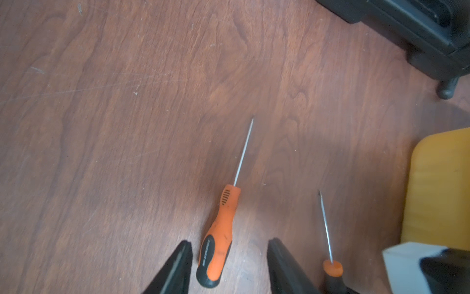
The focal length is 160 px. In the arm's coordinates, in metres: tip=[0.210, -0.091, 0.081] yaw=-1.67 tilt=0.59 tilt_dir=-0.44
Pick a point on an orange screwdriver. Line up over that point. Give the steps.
Orange screwdriver: pixel (225, 218)
Spot straight below the gripper: (217, 215)
Gap right in the picture ≈ 0.005 m
Gap up in the picture ≈ -0.003 m
Picture right, in the arm's axes = (cos(yaw), sin(yaw)) = (cos(-1.67), sin(-1.67)) = (-0.099, -0.995)
Picture up, in the arm's axes = (-sin(yaw), cos(yaw)) = (0.995, -0.099)
Move = gap right × picture right + gap up × picture up = 0.005 × (-0.099, -0.995) + (-0.003) × (0.995, -0.099) = (-0.003, -0.005) m
Goal = tip + move = (0.210, -0.091) + (-0.003, -0.005) = (0.207, -0.096) m
Distance to move = √((-0.003)² + (-0.005)²) = 0.006 m
Already lined up (within 0.02 m)? 0.006 < 0.02, so yes
